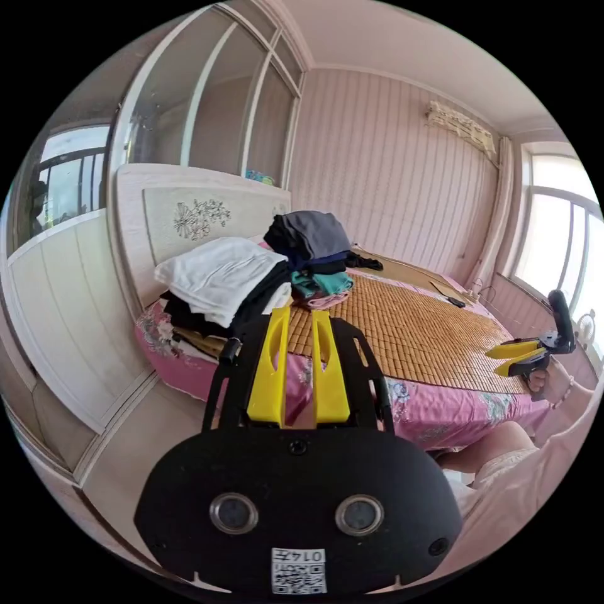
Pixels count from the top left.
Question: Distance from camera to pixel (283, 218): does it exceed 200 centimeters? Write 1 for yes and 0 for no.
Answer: 0

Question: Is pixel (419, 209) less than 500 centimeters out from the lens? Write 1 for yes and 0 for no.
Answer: 1

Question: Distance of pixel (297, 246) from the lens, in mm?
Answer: Close to 731 millimeters.

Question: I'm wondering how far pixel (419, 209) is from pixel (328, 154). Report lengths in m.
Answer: Estimated: 1.448 meters.

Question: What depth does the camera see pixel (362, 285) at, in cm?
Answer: Looks like 122.5 centimeters.

